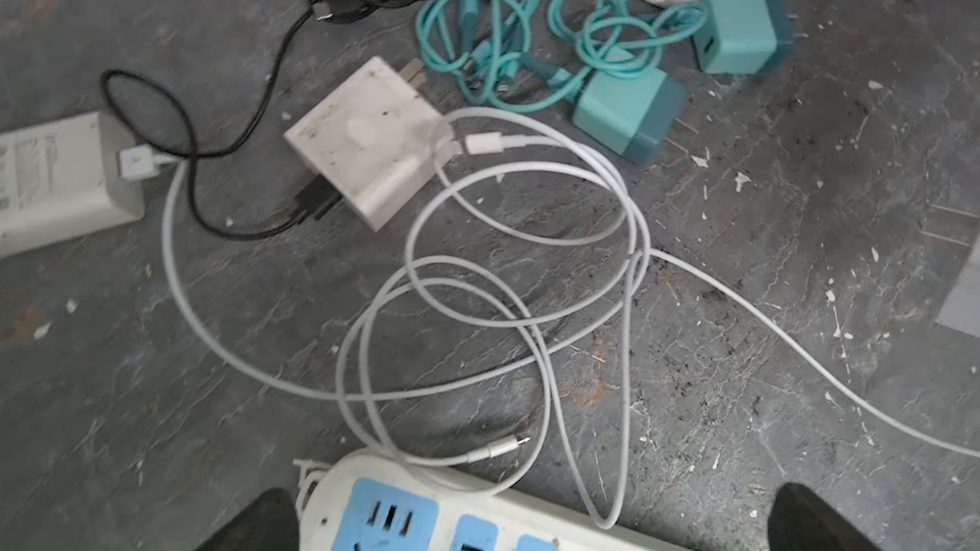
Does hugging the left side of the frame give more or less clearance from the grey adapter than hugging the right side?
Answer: less
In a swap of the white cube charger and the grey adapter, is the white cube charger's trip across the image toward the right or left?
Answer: left
